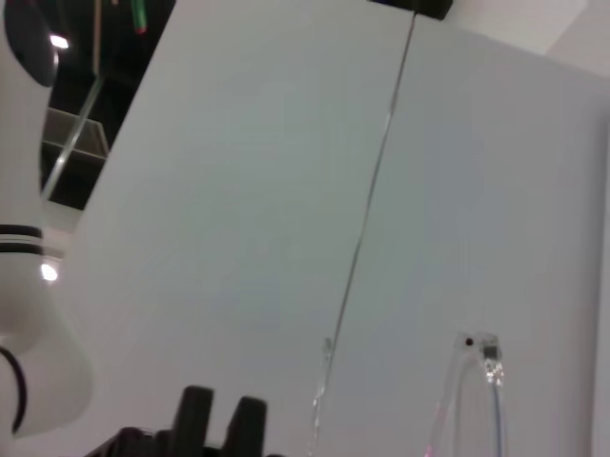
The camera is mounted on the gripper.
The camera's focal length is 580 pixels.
Query: How far off is the point at (319, 327) from whoever took this picture, in metres?
Result: around 0.819 m
Query: From where this photo was taken, how far away is the point at (308, 407), in metres?
Result: around 0.783 m
Query: what depth is the point at (413, 75) at
I need it in metres.
Result: around 0.949 m
Query: What distance separates the point at (366, 348) from the camera, in metres?
Result: around 0.818 m
Query: Would the point at (525, 254) be more than 2 m from the camera in this shot? (Y/N)
Result: N
Query: distance from the point at (152, 291) to the point at (547, 132), in metres?
Result: around 0.671 m
Query: Which is nearer to us in this shot, the point at (152, 291) or the point at (547, 132)?
Result: the point at (152, 291)
